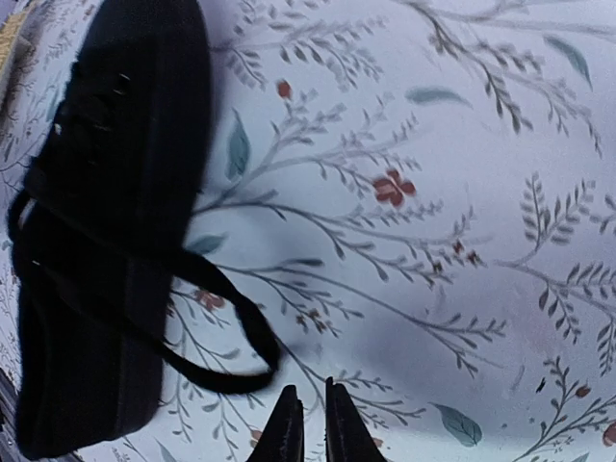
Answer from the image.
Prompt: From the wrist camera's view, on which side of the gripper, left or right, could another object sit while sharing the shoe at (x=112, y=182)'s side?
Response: Left

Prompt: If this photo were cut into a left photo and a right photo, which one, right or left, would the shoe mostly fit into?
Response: Left

